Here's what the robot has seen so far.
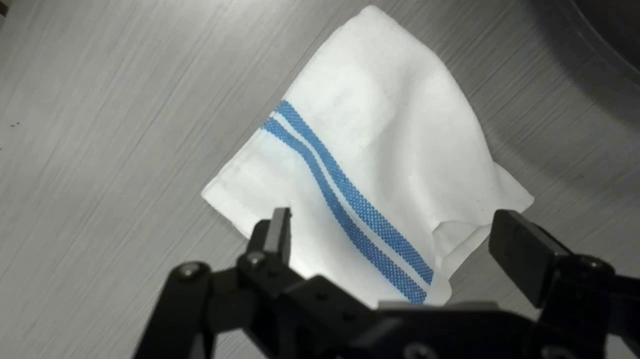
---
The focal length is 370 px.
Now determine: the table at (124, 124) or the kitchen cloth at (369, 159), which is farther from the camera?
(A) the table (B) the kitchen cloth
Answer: (A) the table
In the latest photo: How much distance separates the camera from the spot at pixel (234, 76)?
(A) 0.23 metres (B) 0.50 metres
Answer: (A) 0.23 metres
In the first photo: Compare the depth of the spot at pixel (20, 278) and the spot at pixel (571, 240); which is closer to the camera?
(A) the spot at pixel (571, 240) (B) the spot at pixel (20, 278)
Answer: (A) the spot at pixel (571, 240)
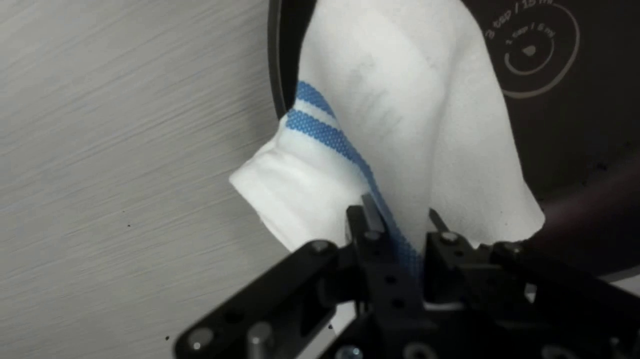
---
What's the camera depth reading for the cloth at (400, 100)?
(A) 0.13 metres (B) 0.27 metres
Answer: (A) 0.13 metres
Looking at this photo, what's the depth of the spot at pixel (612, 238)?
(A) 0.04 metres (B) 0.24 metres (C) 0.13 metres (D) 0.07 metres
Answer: (B) 0.24 metres
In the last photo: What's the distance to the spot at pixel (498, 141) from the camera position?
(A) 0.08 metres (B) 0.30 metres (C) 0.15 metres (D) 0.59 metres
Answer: (C) 0.15 metres
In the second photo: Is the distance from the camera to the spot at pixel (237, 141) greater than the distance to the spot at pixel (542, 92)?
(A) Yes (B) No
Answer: (A) Yes
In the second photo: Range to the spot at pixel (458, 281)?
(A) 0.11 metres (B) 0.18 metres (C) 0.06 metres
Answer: (A) 0.11 metres
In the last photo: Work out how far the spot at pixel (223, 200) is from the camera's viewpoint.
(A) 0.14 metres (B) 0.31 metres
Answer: (B) 0.31 metres
